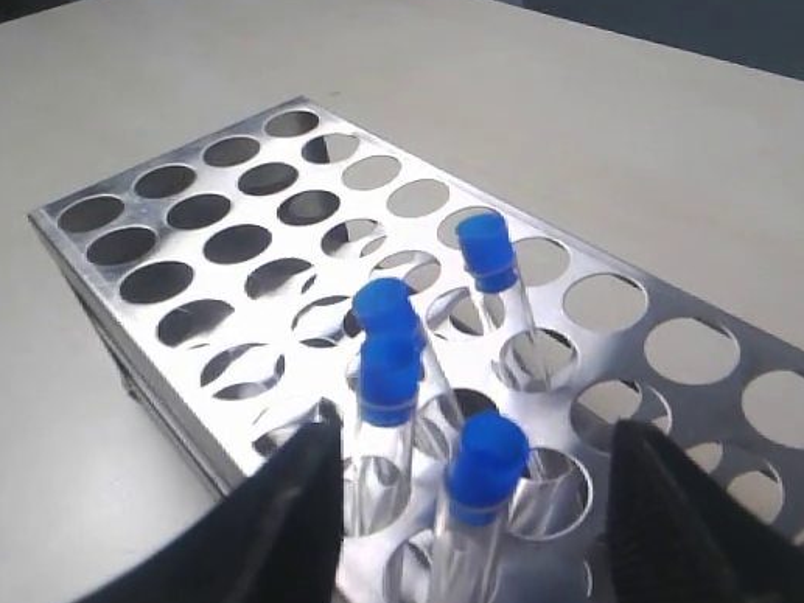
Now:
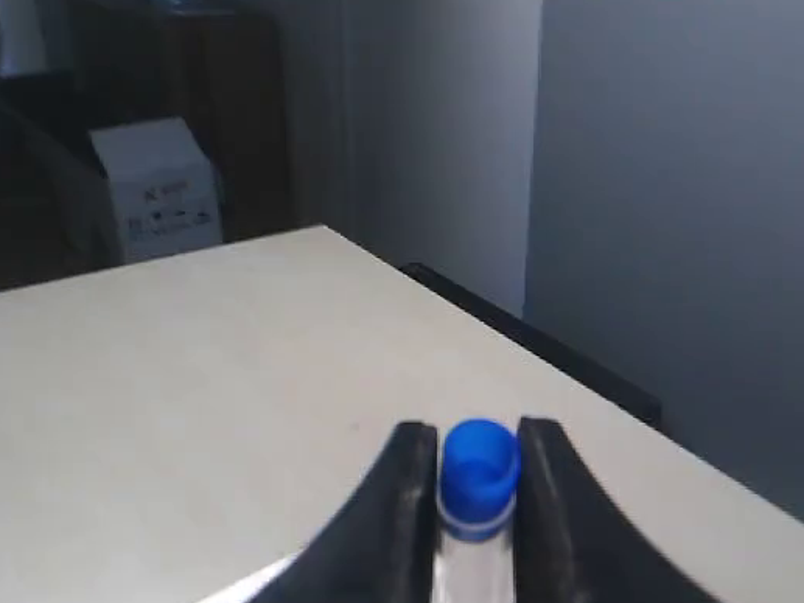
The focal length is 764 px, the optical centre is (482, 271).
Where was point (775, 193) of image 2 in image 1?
out of view
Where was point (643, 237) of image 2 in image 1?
out of view
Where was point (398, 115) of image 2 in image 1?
out of view
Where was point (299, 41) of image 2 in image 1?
out of view
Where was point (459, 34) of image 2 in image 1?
out of view
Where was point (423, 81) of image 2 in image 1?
out of view
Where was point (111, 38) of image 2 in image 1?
out of view
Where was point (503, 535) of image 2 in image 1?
moved
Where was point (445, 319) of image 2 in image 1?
out of view
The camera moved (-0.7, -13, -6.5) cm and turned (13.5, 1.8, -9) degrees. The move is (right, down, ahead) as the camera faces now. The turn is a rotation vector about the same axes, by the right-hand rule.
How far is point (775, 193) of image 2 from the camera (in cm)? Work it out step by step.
Match in image 1: out of view, so can't triangulate
Depth ≈ 75.6 cm
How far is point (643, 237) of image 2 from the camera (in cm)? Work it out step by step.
Match in image 1: out of view, so can't triangulate
Depth ≈ 91.7 cm
